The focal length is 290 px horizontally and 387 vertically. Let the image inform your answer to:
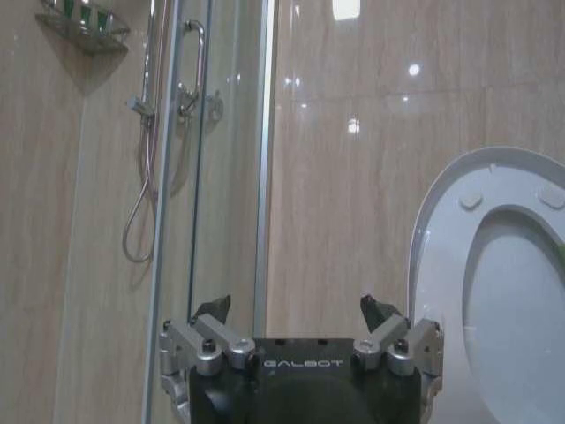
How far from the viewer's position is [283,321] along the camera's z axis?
2.997 feet

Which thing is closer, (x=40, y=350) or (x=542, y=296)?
(x=542, y=296)

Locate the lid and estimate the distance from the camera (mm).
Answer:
[441, 221], 579 mm

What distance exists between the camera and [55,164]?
1.105 meters

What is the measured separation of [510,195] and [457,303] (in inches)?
7.95

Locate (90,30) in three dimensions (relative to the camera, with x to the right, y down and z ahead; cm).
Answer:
(-75.4, -53.9, 110.6)

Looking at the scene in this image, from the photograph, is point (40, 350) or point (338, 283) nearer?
point (338, 283)

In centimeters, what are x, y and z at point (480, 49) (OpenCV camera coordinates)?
(58.2, -36.9, 83.6)

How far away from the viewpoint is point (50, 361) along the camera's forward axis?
43.67 inches

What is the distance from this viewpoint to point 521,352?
51.0 cm

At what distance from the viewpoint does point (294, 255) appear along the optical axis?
3.086ft

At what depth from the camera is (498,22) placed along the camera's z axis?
833mm

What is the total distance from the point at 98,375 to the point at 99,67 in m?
0.938

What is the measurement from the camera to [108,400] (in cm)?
107.2

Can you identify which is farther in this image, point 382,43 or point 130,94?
point 130,94

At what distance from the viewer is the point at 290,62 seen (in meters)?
1.019

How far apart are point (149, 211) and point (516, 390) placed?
1136 millimetres

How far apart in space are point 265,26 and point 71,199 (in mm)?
936
